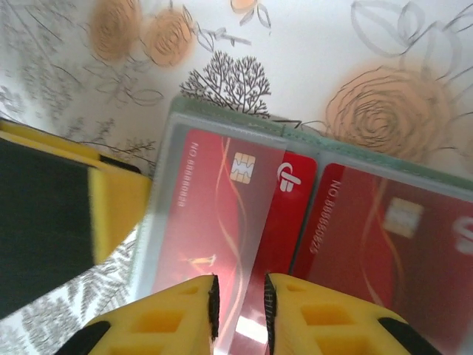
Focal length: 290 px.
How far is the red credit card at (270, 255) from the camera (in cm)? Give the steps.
True size: about 1.2 cm
Edges: (258, 252), (290, 261)
Size in the image = sqrt((290 - 258)^2 + (261 - 252)^2) = 33 px
Depth = focal length * true size / size in the image = 290 * 1.2 / 33 = 10.5 cm
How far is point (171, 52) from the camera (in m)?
0.141
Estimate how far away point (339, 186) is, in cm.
9.5
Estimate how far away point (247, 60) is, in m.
0.123
